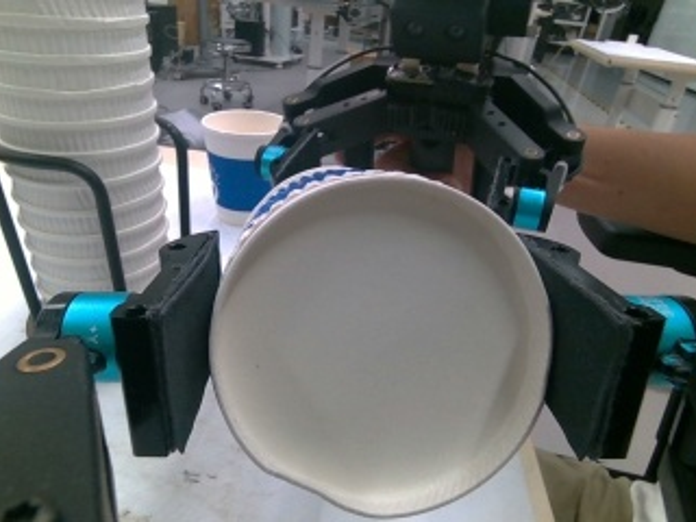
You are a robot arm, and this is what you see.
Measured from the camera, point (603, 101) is 372 centimeters away.
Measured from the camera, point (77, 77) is 20 centimeters away.
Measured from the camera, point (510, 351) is 9 centimeters away.
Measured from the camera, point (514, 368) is 9 centimeters away.
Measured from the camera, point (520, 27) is 20 centimeters away.
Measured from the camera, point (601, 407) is 8 centimeters away.
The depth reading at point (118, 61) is 21 centimeters.
